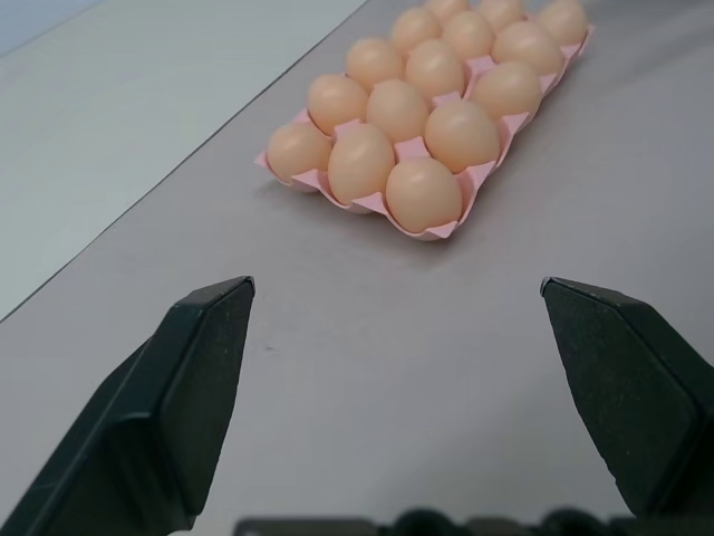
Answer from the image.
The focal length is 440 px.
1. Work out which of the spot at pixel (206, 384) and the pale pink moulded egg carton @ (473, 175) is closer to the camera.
the spot at pixel (206, 384)
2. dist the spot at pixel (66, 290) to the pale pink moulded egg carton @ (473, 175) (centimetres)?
approximately 24.6 centimetres
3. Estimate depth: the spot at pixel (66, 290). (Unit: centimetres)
approximately 26.3 centimetres
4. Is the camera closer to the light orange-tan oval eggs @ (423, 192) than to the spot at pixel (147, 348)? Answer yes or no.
no
